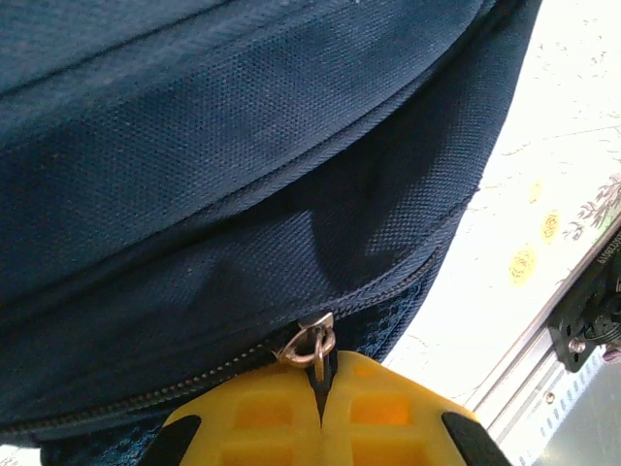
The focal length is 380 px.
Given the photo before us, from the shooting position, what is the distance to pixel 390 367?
22.3 centimetres

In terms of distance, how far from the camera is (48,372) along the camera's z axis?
3.34 inches

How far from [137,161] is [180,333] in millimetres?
39

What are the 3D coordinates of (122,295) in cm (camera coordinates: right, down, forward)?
(-4.4, 1.4, 8.7)

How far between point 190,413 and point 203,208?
4.6 cm

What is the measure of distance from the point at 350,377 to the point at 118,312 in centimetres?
5.4

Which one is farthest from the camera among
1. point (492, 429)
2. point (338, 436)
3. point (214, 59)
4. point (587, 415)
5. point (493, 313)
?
point (587, 415)

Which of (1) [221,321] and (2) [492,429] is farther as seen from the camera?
(2) [492,429]

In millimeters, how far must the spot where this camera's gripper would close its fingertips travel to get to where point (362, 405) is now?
25

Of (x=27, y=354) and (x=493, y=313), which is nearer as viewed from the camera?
(x=27, y=354)

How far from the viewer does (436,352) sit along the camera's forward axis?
0.794 ft

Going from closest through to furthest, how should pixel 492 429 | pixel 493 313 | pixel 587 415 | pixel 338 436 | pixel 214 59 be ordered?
1. pixel 338 436
2. pixel 214 59
3. pixel 493 313
4. pixel 492 429
5. pixel 587 415

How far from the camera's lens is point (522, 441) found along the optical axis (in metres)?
0.319

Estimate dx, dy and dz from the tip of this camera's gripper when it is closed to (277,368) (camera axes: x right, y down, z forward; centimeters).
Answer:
(-1.0, -0.5, -1.2)

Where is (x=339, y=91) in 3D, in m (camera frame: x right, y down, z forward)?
(0.007, -0.038, 0.102)

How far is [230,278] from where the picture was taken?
0.088m

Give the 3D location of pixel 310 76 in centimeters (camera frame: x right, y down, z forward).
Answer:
(-0.1, -4.0, 9.5)

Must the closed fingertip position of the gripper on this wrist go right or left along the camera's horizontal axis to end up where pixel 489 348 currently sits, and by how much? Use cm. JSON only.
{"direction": "right", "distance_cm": 12.5}

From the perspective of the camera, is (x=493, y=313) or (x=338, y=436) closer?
(x=338, y=436)

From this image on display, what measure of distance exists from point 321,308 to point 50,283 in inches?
2.38

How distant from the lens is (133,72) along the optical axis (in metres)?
0.077

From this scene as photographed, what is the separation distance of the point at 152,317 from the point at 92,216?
2.6 cm

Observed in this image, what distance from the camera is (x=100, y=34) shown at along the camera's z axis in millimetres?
74

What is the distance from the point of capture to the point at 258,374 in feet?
0.254

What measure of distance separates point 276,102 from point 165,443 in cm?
7.4

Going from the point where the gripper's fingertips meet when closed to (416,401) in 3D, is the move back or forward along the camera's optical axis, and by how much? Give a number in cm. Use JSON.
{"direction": "back", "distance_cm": 2.7}

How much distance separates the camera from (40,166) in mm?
75
